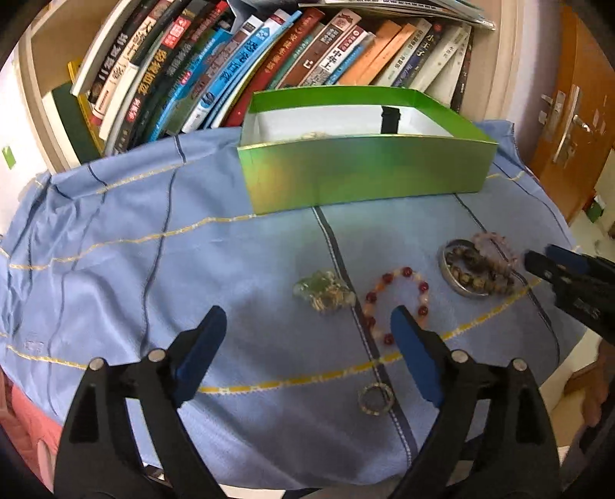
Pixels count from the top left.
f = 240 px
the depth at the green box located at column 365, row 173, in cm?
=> Close to 20 cm.
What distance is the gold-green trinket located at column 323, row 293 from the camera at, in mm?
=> I'd estimate 159 mm.
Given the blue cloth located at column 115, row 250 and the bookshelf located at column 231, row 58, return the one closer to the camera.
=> The blue cloth is in front.
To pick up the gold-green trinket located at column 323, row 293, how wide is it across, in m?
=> 0.04 m, roughly.
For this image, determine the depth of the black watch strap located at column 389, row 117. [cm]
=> About 21 cm from the camera.
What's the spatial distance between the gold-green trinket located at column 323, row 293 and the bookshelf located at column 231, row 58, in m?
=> About 0.34 m apart.
